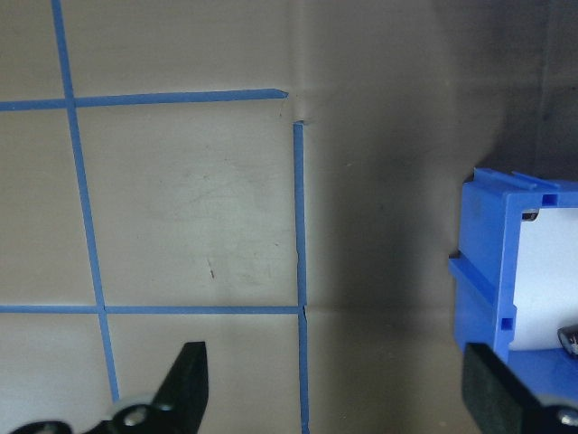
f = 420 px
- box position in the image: (506, 270)
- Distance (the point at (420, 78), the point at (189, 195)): 267mm
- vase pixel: not in the image
